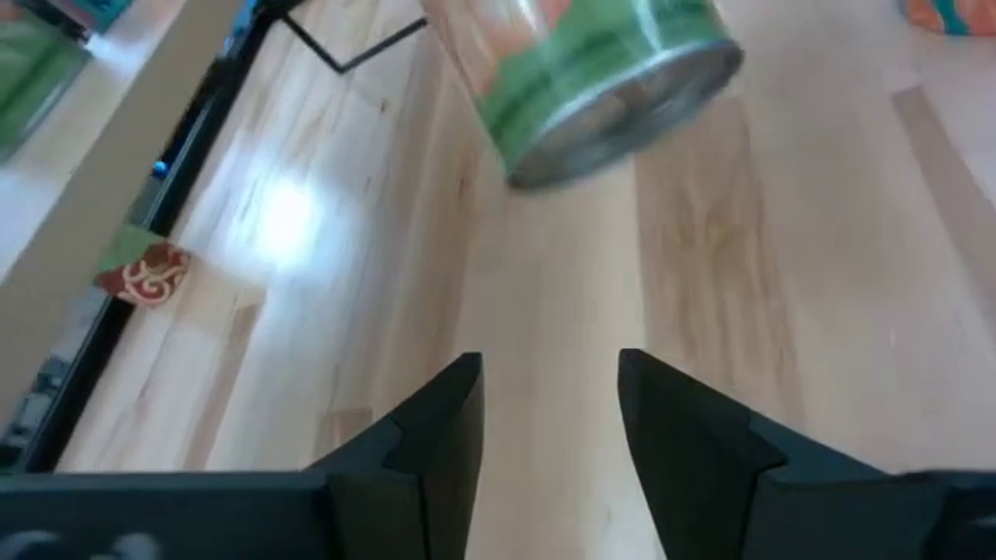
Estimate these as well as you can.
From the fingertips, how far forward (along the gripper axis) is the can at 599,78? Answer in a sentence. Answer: Measured along the approach axis, the fingertips are short of the can at 599,78 by 1.0 cm.
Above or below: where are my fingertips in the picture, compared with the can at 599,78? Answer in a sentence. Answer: The fingertips appear below the can at 599,78 in the picture.
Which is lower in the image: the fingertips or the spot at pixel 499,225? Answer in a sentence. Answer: The fingertips are lower in the image.
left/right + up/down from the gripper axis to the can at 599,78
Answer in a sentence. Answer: The sideways and vertical offset from the gripper's axis to the can at 599,78 is 0.9 cm right and 6.0 cm up.
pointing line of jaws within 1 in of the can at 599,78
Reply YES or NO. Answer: NO.
